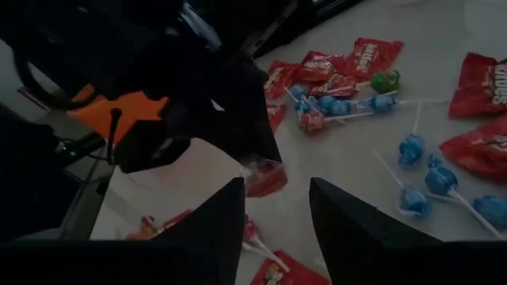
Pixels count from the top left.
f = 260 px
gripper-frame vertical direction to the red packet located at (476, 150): down
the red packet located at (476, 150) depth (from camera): 8.5in
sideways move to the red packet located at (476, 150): 6.9in right
